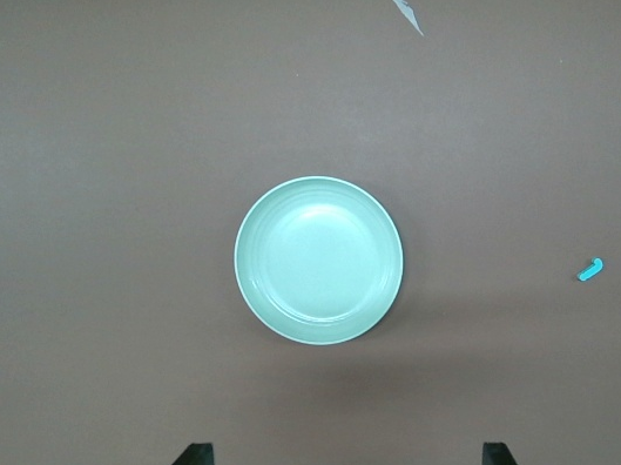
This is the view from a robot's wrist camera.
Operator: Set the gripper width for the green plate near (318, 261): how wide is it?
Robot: about 197mm
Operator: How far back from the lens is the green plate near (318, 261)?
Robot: about 547mm
